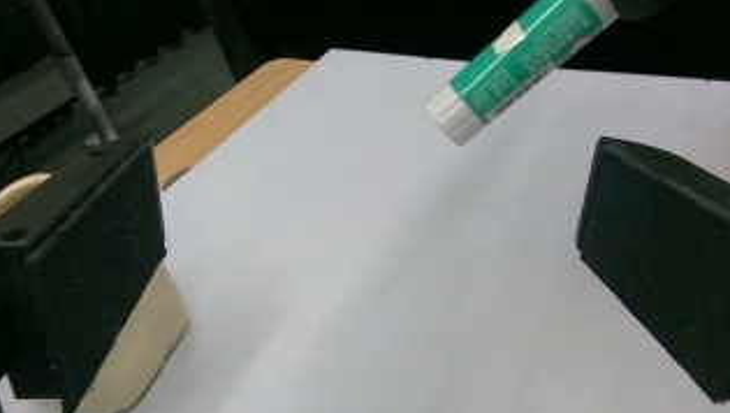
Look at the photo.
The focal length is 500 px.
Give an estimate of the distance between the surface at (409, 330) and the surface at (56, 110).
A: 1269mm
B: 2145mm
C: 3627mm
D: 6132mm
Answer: B
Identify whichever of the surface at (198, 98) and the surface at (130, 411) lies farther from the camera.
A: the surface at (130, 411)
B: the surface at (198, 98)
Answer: B
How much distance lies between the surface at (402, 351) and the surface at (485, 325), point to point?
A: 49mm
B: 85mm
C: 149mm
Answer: A
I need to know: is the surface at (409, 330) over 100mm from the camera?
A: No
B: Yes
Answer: B
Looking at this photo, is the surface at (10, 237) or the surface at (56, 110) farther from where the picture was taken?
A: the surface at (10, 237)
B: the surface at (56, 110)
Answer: B
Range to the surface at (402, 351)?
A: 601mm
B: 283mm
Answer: B
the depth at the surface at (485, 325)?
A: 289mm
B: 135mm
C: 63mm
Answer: A
